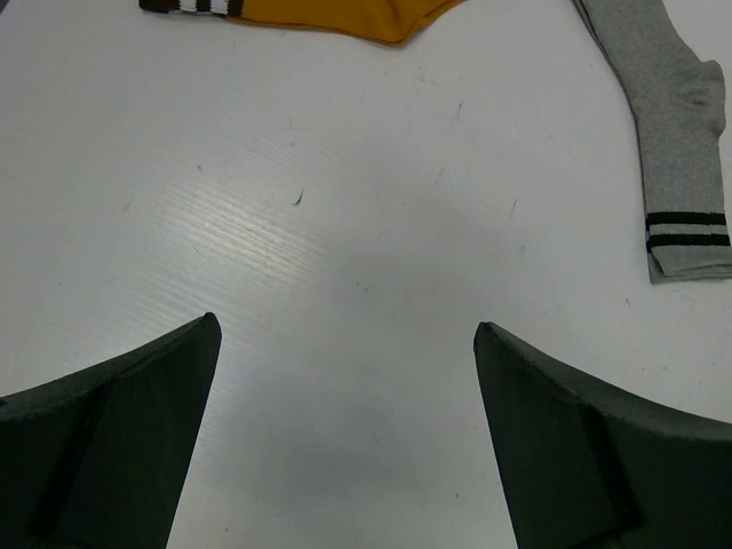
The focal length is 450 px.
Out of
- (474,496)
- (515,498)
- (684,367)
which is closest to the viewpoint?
(515,498)

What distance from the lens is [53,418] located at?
7.1cm

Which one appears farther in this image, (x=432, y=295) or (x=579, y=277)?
(x=579, y=277)

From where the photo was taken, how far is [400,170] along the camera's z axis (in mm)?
332

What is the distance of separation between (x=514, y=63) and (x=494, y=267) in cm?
16.6

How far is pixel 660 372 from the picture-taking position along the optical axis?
1.202 feet

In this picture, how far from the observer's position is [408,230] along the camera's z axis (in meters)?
0.33

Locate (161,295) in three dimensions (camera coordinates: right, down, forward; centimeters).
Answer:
(-13.3, 1.2, 29.2)

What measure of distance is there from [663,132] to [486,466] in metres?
0.31

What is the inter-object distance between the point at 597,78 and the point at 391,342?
283 millimetres

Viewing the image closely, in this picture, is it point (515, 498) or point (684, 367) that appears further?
point (684, 367)

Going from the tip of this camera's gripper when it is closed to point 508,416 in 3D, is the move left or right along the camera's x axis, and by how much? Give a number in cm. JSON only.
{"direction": "right", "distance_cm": 4.4}

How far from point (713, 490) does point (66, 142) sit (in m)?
0.35

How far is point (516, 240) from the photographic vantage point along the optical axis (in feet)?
1.14

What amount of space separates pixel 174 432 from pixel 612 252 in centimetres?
36.0

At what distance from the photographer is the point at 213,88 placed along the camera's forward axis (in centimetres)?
30.8

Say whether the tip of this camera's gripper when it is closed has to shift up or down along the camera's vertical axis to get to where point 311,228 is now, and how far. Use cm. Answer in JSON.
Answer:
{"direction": "up", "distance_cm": 5.2}

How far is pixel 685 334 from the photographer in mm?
374

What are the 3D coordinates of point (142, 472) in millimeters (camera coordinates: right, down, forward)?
(-50, 44, 100)

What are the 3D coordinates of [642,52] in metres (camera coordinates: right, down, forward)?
(0.235, -0.191, 0.375)

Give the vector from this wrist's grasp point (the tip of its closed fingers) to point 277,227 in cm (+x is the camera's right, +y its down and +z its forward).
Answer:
(-5.4, -5.3, 16.1)

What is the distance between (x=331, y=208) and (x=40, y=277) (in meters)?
0.19

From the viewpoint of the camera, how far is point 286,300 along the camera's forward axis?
308 millimetres

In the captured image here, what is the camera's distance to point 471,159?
1.130 feet

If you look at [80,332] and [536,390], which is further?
[80,332]

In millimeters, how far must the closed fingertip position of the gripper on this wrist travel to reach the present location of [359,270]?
173

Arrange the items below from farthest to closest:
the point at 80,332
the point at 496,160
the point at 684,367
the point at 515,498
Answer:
1. the point at 684,367
2. the point at 496,160
3. the point at 80,332
4. the point at 515,498
